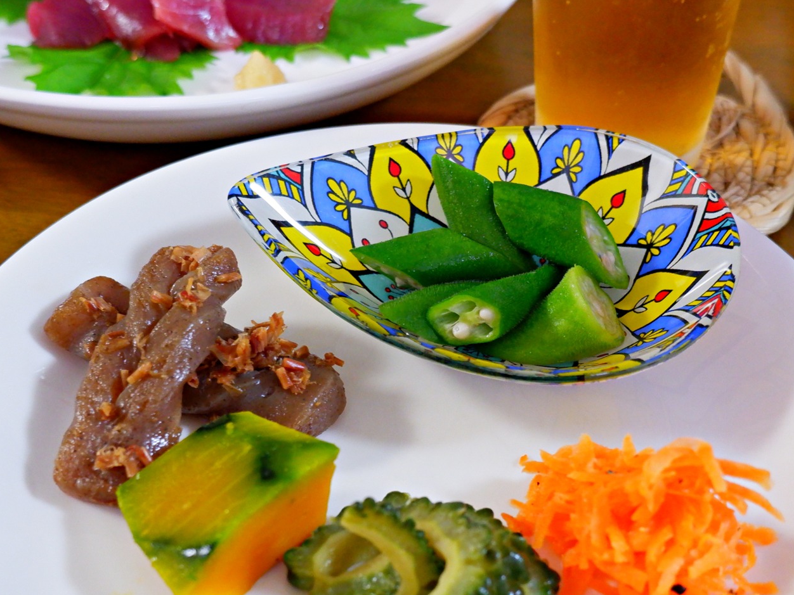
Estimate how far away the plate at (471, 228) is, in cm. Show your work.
Edges: (247, 228), (739, 228)
Physical size ≈ 12.7 cm
Apparent size = 739 - 247 = 492 px
Focal length ≈ 1040 px
Depth = focal length · physical size / apparent size = 1040 · 12.7 / 492 = 26.8 cm
